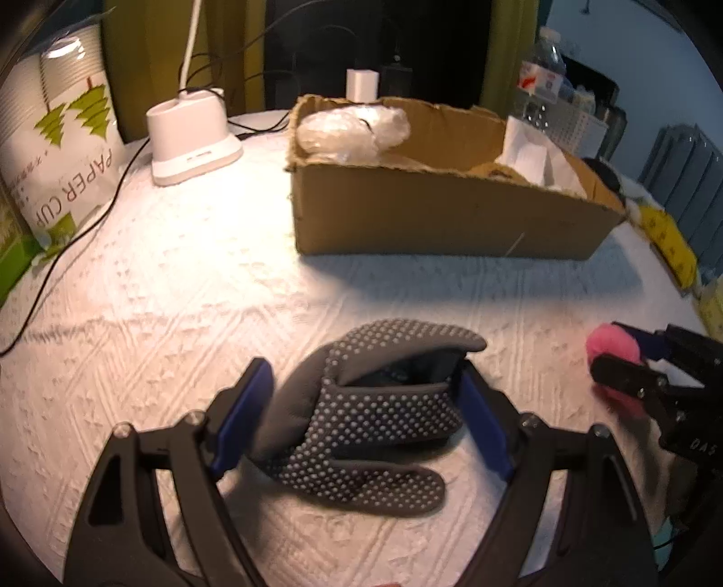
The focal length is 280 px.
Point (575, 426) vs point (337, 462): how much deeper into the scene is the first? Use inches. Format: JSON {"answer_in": 0.9}
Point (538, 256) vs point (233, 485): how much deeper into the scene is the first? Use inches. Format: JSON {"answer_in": 3.9}
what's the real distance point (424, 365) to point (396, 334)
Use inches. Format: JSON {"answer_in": 0.6}
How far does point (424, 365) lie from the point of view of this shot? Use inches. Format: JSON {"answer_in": 3.9}
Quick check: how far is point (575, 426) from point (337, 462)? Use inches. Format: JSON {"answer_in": 5.3}
